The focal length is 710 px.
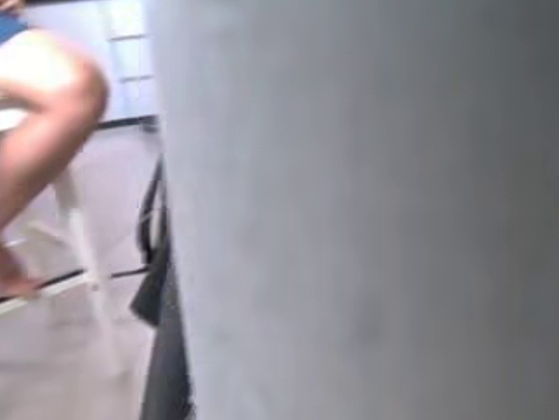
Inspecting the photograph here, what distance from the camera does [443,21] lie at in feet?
0.14

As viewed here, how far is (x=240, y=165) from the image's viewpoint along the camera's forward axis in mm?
50

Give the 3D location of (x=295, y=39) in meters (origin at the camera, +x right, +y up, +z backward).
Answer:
(0.001, 0.011, -0.045)

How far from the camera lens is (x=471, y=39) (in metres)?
0.04

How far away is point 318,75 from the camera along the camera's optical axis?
0.148ft

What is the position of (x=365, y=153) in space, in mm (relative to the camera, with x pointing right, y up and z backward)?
(6, 4, -45)

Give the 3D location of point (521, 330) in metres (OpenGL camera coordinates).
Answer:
(0.016, -0.008, -0.044)

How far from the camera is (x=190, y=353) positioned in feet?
0.20

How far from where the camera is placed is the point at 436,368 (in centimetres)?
4.7

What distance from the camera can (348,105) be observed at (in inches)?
1.76

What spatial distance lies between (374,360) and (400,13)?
23 mm

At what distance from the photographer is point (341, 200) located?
0.152 ft

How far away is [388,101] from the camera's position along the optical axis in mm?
44

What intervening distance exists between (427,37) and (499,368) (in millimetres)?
22

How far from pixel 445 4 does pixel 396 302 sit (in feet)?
0.06
